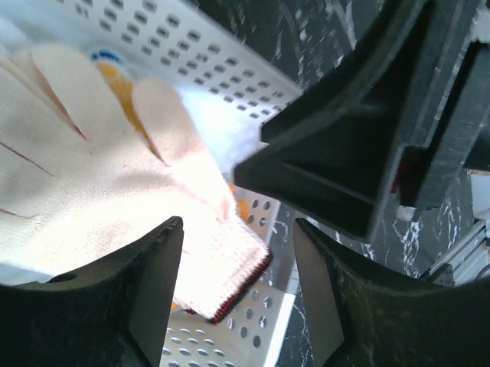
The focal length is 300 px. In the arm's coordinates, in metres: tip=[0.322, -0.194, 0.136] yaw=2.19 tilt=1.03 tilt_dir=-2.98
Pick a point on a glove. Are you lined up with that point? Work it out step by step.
Glove: at (86, 187)
Where the gripper would land, going straight down: (184, 214)
Offset right in the image ~ -0.057 m
Offset up in the image ~ 0.018 m
Image right, in the arm's axes = (cos(yaw), sin(yaw)) = (cos(2.19), sin(2.19)) = (-0.580, 0.814)
Image up, in the arm's axes = (-sin(yaw), cos(yaw)) = (-0.814, -0.580)
Move = offset right * image right + offset up * image up = -0.057 * (-0.580, 0.814) + 0.018 * (-0.814, -0.580) = (0.018, -0.057) m
Goal = tip + move = (0.322, -0.194) + (0.018, -0.057) = (0.340, -0.251) m
Length of the move = sqrt(0.018**2 + (-0.057)**2) = 0.060 m
Lined up (within 0.02 m)? 0.060 >= 0.02, so no
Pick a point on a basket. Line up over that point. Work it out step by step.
Basket: at (230, 89)
Where the gripper would land, going straight down: (184, 214)
Offset right in the image ~ 0.046 m
Offset up in the image ~ 0.096 m
Image right, in the arm's axes = (cos(yaw), sin(yaw)) = (cos(2.19), sin(2.19)) = (-0.580, 0.814)
Image up, in the arm's axes = (-sin(yaw), cos(yaw)) = (-0.814, -0.580)
Move = offset right * image right + offset up * image up = 0.046 * (-0.580, 0.814) + 0.096 * (-0.814, -0.580) = (-0.105, -0.018) m
Goal = tip + move = (0.322, -0.194) + (-0.105, -0.018) = (0.217, -0.212) m
Length of the move = sqrt((-0.105)**2 + (-0.018)**2) = 0.107 m
Already lined up (within 0.02 m)? 0.107 >= 0.02, so no
